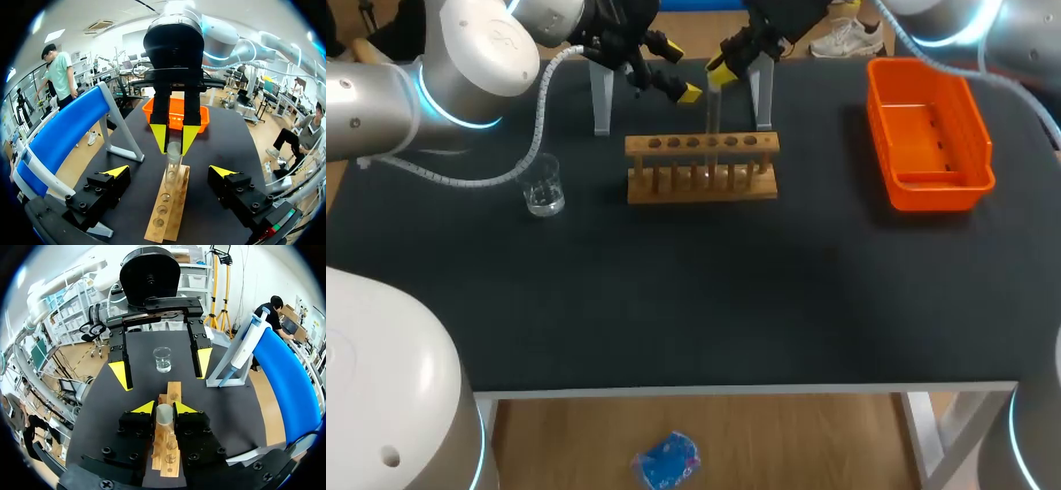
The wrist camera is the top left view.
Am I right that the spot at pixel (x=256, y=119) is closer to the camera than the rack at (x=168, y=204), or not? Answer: no
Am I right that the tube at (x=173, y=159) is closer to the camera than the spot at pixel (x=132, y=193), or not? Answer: yes
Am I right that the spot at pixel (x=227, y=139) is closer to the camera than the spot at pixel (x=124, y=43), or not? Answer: yes
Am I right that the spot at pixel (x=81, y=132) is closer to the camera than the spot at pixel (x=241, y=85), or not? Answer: yes
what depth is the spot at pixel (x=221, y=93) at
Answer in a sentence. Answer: Relative to the camera, the spot at pixel (x=221, y=93) sits at a depth of 300.5cm.
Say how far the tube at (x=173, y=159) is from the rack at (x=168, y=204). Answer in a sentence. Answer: The segment joining the tube at (x=173, y=159) and the rack at (x=168, y=204) has a length of 12.8cm.
